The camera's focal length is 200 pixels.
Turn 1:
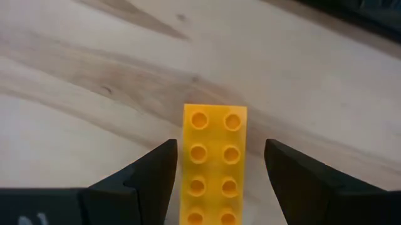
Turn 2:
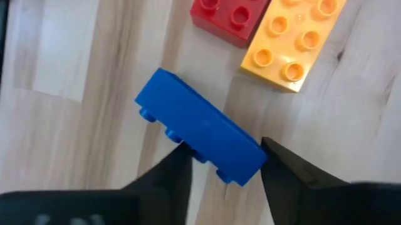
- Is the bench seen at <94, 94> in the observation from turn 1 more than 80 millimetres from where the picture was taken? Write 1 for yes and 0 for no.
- 1
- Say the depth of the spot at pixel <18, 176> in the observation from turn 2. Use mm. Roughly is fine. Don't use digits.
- One hundred thirty-seven millimetres
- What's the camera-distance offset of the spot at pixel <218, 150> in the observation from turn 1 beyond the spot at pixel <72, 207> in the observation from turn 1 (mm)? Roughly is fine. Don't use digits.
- Sixty-nine millimetres
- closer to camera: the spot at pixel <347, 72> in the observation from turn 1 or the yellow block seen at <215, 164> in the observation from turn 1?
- The yellow block seen at <215, 164> in the observation from turn 1
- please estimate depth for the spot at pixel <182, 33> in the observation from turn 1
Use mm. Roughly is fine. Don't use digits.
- One hundred thirty millimetres
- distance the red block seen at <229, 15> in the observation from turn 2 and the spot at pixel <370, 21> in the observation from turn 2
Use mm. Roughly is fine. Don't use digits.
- Eighty millimetres
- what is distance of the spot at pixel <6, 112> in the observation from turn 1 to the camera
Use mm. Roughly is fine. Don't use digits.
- One hundred twenty-six millimetres
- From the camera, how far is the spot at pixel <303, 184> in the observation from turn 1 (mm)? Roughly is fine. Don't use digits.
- Seventy-three millimetres
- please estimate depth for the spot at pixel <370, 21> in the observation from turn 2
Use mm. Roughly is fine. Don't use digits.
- One hundred nine millimetres
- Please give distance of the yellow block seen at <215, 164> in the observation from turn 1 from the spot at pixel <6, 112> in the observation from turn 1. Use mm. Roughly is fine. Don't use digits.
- One hundred thirty-four millimetres
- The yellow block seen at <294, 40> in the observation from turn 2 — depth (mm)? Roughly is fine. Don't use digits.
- Ninety-three millimetres
